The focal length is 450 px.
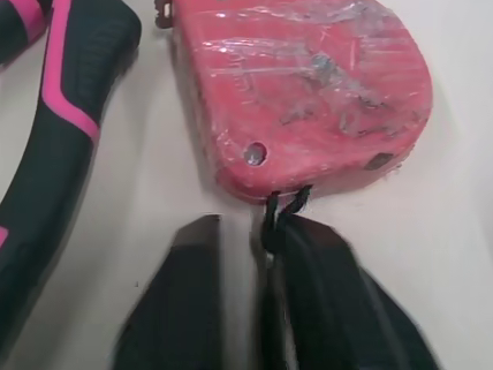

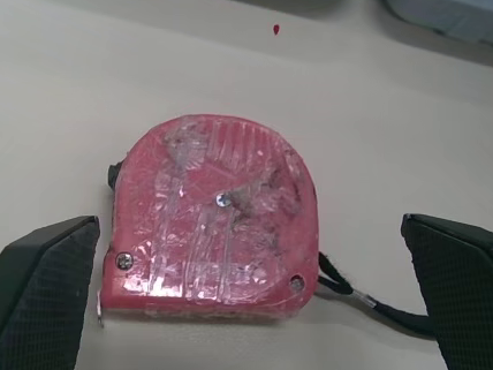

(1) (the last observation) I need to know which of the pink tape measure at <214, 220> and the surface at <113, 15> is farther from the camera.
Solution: The surface at <113, 15>.
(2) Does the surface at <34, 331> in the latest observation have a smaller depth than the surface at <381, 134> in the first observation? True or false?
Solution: True.
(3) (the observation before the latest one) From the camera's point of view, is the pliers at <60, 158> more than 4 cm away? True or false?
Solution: True.
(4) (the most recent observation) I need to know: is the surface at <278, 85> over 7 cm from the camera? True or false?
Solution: True.
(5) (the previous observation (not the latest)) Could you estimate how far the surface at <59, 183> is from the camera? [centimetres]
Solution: 8.7 cm.
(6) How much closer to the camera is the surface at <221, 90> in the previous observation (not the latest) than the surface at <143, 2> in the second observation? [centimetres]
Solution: 5.5 cm.
